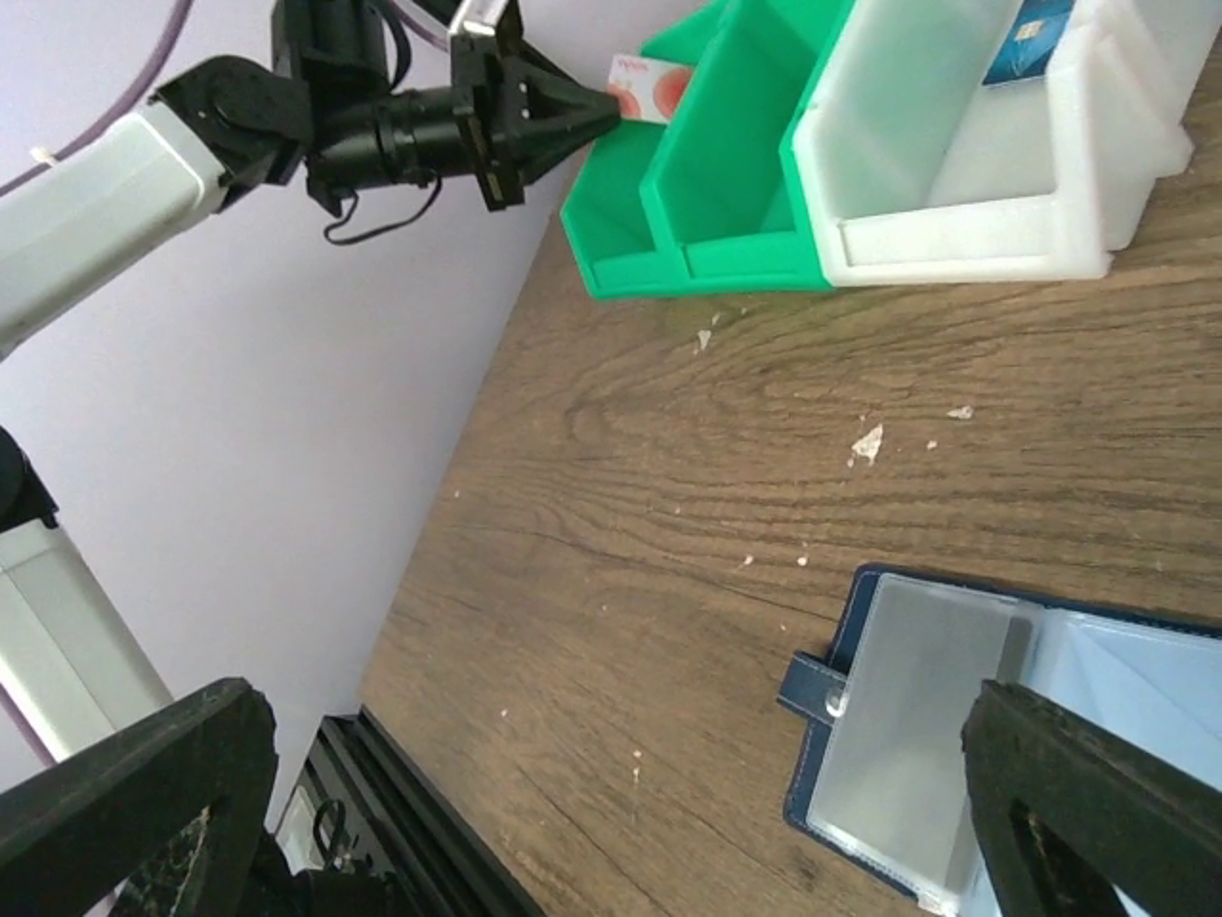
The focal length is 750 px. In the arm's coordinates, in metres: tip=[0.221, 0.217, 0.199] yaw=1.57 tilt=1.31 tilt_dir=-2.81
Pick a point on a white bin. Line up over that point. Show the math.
White bin: at (944, 176)
Spot straight below the gripper: (1205, 913)
Gap right in the image: about 0.033 m (measured parallel to the ground, though from here the point appears left of the landing spot)
Gap up in the image: about 0.290 m
Image right, in the arm's axes = (cos(yaw), sin(yaw)) = (cos(1.57), sin(1.57)) = (0.001, 1.000)
Image up, in the arm's axes = (-sin(yaw), cos(yaw)) = (-1.000, 0.001)
Move = gap right * image right + gap up * image up = 0.033 * (0.001, 1.000) + 0.290 * (-1.000, 0.001) = (-0.290, 0.033) m
New position = tip + move = (0.221, 0.217) + (-0.290, 0.033) = (-0.069, 0.250) m
Length of the move = sqrt((-0.290)^2 + 0.033^2) = 0.292 m
Lined up to begin with (within 0.02 m)? 0.292 >= 0.02, so no
